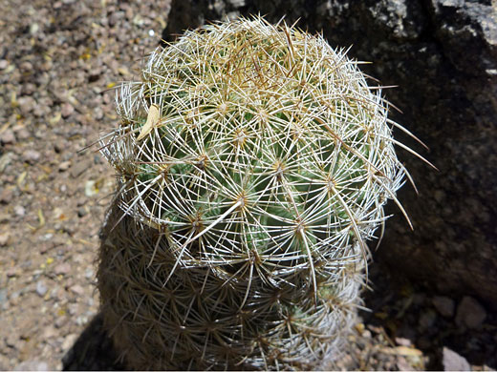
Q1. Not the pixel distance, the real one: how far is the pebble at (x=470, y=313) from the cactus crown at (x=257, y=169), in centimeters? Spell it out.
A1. fifteen centimetres

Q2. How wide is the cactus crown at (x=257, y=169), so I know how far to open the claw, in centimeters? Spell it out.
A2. eight centimetres

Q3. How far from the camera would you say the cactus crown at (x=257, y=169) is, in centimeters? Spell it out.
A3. twenty-one centimetres

